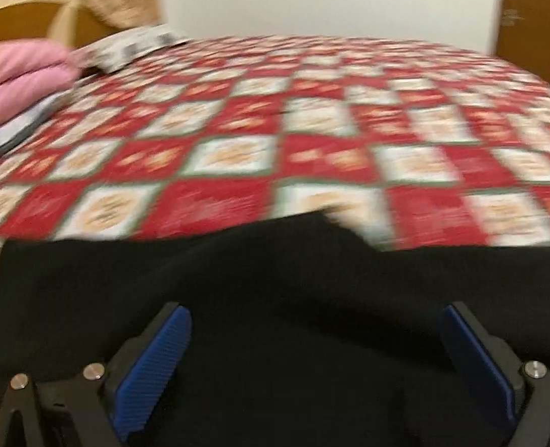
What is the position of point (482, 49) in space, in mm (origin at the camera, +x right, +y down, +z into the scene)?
(1627, -1418, 1787)

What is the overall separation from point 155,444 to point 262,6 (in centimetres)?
237.0

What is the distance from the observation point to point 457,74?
2.120ft

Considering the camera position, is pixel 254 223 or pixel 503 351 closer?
pixel 503 351

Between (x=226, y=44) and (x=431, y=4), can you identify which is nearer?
(x=226, y=44)

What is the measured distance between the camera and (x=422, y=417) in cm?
11.4

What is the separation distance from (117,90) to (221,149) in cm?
44.3

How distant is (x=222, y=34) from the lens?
1.960 meters

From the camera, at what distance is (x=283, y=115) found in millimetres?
393

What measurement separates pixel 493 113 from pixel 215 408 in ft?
1.866

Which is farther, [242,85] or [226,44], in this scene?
[226,44]

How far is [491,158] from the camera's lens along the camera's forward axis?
0.303 metres

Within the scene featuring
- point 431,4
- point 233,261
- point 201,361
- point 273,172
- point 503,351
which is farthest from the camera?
point 431,4

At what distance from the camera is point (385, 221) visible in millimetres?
223

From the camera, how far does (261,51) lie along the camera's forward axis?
82.8cm

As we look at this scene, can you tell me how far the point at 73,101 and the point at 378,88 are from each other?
67.8 centimetres

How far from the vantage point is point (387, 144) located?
332 millimetres

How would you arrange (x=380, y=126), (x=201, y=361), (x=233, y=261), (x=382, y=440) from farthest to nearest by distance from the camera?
(x=380, y=126), (x=233, y=261), (x=201, y=361), (x=382, y=440)

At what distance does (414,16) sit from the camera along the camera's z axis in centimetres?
173.9

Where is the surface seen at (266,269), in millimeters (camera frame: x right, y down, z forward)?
(-5, 26, 176)

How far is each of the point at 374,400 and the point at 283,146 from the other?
0.842 feet

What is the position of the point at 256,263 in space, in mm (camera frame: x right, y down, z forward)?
(-11, 23, 176)

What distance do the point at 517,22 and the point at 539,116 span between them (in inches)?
89.46
